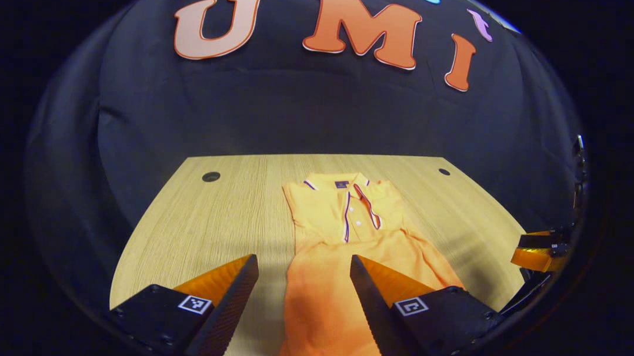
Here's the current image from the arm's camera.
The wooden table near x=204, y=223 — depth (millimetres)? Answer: The distance from the camera to the wooden table near x=204, y=223 is 331 millimeters.
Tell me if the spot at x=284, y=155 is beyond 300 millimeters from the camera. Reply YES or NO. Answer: YES
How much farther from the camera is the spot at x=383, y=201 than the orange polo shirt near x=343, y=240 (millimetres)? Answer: The distance from the camera to the spot at x=383, y=201 exceeds that to the orange polo shirt near x=343, y=240 by 105 millimeters.
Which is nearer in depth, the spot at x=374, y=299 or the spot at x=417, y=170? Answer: Looking at the spot at x=374, y=299 and the spot at x=417, y=170, the camera sits closer to the spot at x=374, y=299.
